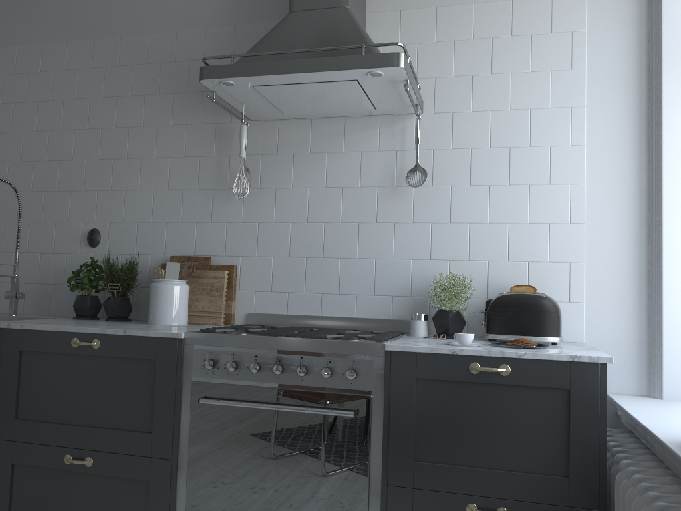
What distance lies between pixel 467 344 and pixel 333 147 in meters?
1.19

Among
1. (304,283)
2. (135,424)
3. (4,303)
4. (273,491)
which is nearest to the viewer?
(273,491)

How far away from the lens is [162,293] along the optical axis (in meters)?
2.66

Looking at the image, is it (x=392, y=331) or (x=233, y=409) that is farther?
(x=392, y=331)

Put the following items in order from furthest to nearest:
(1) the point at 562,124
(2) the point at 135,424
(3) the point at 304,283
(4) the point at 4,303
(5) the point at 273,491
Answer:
(4) the point at 4,303 → (3) the point at 304,283 → (1) the point at 562,124 → (2) the point at 135,424 → (5) the point at 273,491

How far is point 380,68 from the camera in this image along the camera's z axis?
7.16 ft

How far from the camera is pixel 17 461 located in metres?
2.39

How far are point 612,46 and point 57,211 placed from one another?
2.83 metres

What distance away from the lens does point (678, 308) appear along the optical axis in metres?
2.29

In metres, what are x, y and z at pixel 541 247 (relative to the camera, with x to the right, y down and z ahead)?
(0.86, -0.04, 2.52)

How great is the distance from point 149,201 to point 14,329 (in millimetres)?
903

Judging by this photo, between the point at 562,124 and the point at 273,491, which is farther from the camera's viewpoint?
the point at 562,124

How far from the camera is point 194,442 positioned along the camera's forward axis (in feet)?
7.22

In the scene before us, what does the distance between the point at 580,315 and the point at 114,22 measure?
2762 mm

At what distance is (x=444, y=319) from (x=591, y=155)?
940mm

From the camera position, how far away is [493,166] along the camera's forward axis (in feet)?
8.52

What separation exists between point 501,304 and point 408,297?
1.51ft

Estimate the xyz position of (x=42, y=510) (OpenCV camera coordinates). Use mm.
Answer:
(-1187, 1015, 2353)

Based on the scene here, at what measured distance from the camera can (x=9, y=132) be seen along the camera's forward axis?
10.8ft

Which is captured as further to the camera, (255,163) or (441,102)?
(255,163)

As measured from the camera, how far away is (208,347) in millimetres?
2220

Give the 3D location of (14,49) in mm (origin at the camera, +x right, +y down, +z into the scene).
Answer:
(-1830, -1157, 3315)

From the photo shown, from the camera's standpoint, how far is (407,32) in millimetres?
2739
